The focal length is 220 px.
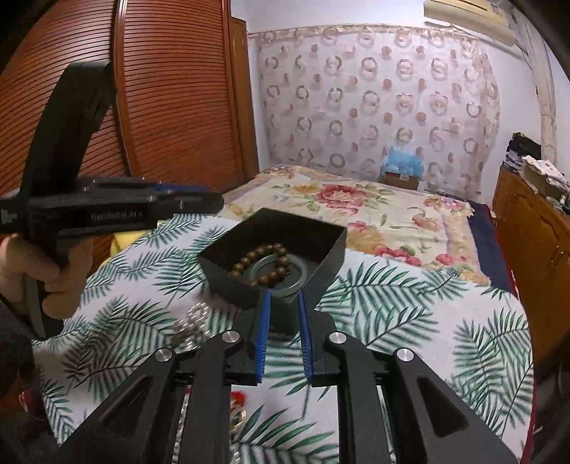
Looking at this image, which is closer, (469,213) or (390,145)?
(469,213)

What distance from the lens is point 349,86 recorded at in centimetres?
152.3

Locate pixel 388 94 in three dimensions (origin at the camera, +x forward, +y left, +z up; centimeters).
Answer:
(140.9, -88.9, 125.1)

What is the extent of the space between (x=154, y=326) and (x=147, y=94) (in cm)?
95.6

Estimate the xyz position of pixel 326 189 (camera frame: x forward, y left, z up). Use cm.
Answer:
(120.3, -24.2, 28.8)

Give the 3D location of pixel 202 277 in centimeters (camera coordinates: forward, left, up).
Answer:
(28.5, 11.1, -5.0)

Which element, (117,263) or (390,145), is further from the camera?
(390,145)

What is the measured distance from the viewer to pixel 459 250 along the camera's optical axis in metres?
0.68

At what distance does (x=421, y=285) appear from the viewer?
9.03 inches

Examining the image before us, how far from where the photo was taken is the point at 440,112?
125.0cm

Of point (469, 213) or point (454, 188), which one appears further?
point (454, 188)

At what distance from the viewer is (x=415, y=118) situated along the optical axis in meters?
1.41

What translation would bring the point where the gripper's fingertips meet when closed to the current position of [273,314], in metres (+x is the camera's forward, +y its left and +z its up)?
(0.066, 0.011, -0.032)

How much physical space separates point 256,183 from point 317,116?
111.3cm

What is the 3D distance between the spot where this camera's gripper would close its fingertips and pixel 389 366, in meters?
0.07

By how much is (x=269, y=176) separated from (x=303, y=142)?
950 mm

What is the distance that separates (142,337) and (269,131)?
90.70 inches

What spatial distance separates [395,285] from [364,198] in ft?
3.06

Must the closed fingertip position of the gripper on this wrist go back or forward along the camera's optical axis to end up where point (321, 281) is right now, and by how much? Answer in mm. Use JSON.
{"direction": "forward", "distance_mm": 90}

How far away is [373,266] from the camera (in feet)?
0.88

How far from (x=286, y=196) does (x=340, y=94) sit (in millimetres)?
1267

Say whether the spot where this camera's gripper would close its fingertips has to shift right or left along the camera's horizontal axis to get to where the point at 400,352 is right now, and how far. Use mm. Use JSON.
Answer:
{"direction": "right", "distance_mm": 42}

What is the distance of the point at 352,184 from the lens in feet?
4.04

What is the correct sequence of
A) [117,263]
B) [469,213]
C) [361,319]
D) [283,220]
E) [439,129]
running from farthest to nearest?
[439,129], [469,213], [117,263], [283,220], [361,319]

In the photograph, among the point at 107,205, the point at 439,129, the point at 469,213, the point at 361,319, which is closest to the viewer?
the point at 107,205

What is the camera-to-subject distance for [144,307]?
0.24 metres

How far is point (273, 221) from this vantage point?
1.004ft
